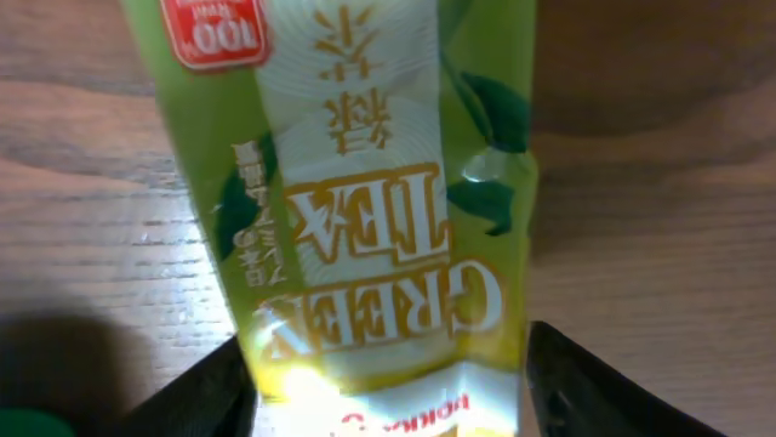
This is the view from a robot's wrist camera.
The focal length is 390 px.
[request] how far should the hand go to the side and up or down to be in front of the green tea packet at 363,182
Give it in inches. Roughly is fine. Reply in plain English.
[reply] Slide 0in left and 2in up.
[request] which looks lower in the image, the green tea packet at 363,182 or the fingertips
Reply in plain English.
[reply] In the image, the fingertips appear lower than the green tea packet at 363,182.
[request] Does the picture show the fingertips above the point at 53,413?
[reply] Yes.
